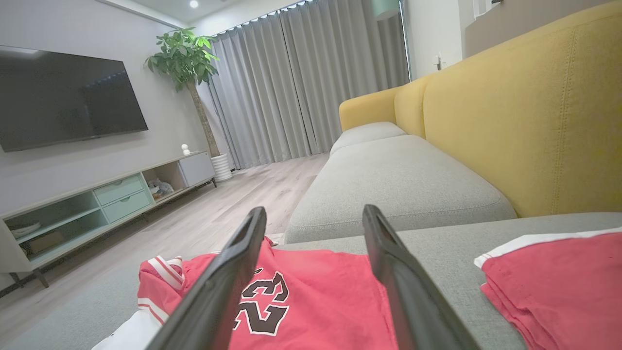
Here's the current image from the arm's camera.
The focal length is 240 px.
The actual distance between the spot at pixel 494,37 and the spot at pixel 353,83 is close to 2.38 m.
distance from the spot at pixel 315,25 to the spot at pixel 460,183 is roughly 3.45 m
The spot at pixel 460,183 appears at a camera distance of 0.61 m.
